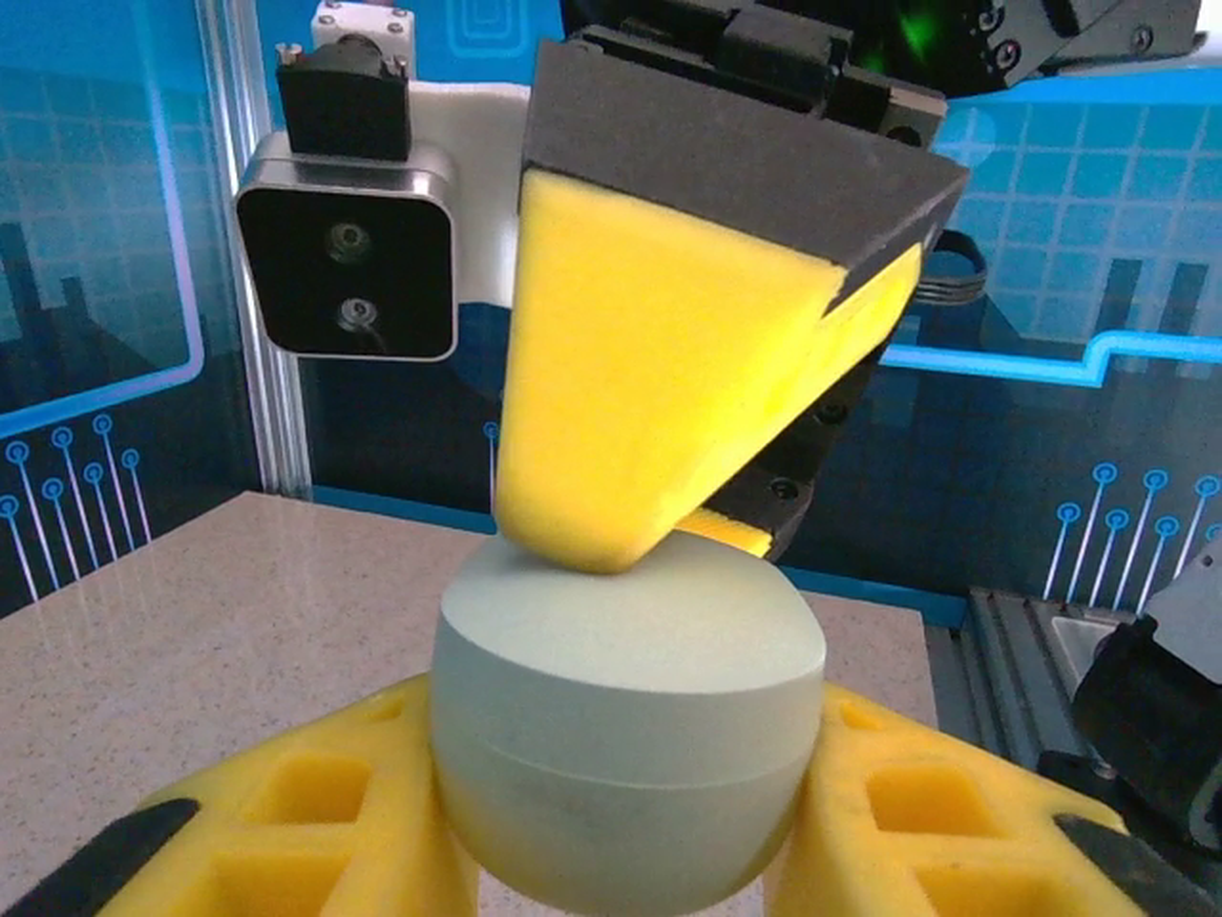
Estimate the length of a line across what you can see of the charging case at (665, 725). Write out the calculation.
True size ≈ 3.5 cm
Opposite edges: (432, 725), (820, 725)
Size in pixels = 820 − 432 = 388 px
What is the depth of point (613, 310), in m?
0.07
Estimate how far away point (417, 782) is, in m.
0.06
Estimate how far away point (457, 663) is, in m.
0.07
